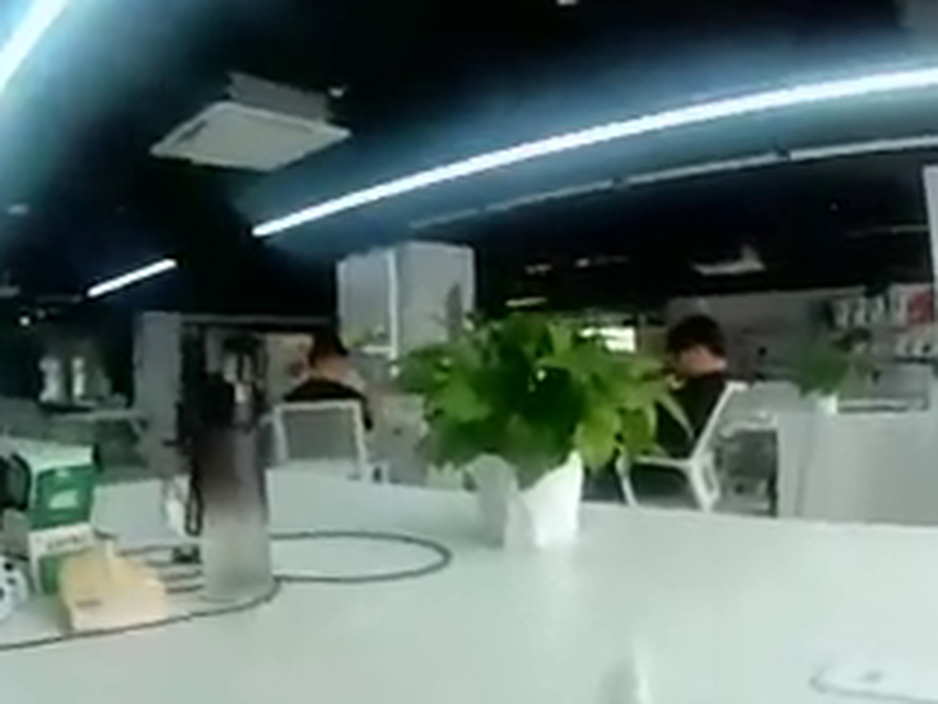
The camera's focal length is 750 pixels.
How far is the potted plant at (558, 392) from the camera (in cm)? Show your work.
Real span ≈ 24.2 cm
Endpoints: (462, 467), (612, 352)
Span in the image = √((612 - 462)² + (467 - 352)²) = 189 px
Distance from the camera = focal length · real span / span in the image = 750 · 24.2 / 189 = 96.0 cm
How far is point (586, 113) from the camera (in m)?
3.887
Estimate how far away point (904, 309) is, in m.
4.606
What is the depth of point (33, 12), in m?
2.401
